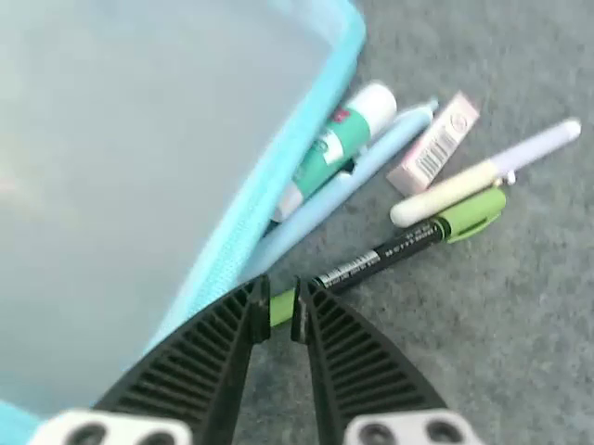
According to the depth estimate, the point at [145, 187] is 167 mm from the camera.
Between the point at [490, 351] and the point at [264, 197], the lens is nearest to the point at [264, 197].
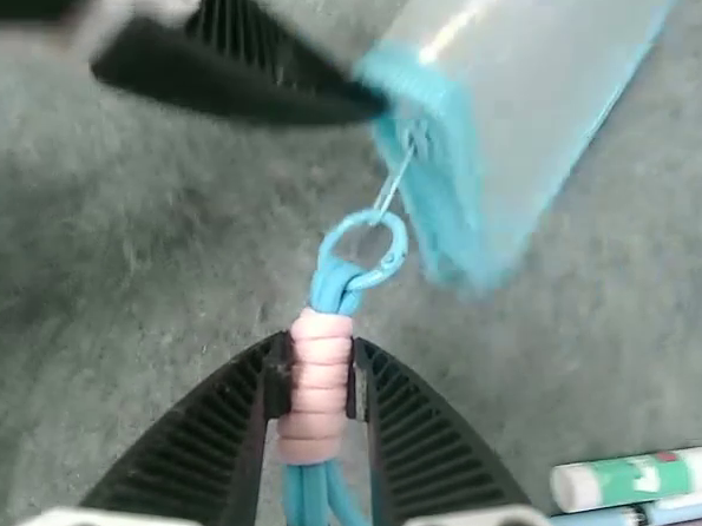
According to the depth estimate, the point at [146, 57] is 95 mm from the camera.
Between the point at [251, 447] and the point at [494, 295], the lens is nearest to the point at [251, 447].
